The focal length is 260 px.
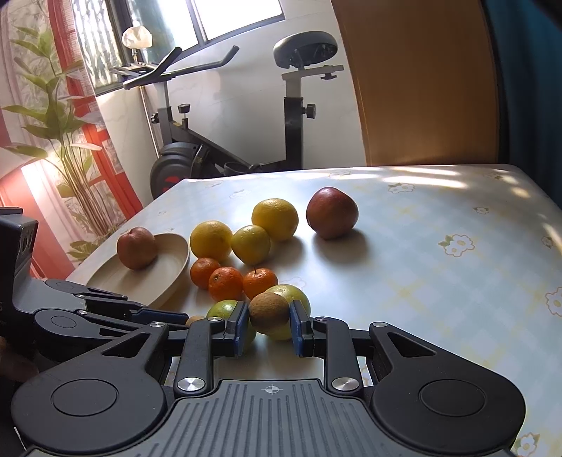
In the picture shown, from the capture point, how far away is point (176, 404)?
51 mm

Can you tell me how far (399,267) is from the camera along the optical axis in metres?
0.252

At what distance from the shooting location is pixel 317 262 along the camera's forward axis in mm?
299

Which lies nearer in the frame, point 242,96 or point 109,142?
point 109,142

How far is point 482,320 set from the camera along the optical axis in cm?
16.7

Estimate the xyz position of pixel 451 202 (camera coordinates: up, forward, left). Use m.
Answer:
(0.065, 0.313, -0.264)

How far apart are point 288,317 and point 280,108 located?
1.161 m

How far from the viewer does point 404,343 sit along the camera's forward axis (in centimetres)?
7.5

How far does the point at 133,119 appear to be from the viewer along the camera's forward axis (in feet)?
3.964

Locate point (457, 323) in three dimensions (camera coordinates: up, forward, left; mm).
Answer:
(-66, 176, -160)

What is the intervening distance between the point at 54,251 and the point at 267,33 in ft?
3.929

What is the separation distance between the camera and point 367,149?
20.28 inches

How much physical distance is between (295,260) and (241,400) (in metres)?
0.263

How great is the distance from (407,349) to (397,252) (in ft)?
0.730

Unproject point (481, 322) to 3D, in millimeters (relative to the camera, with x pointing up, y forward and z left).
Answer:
(-65, 166, -183)

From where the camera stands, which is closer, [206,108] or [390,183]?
[390,183]

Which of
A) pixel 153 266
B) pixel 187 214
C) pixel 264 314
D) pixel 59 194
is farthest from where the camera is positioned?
pixel 59 194

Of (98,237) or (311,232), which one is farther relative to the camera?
(98,237)

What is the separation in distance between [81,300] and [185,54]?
1.456m

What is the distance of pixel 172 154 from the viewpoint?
1086 mm

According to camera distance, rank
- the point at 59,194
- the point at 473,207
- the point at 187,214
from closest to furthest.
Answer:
1. the point at 473,207
2. the point at 187,214
3. the point at 59,194

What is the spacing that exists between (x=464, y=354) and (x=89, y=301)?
314 mm

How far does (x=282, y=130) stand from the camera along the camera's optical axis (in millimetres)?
1157
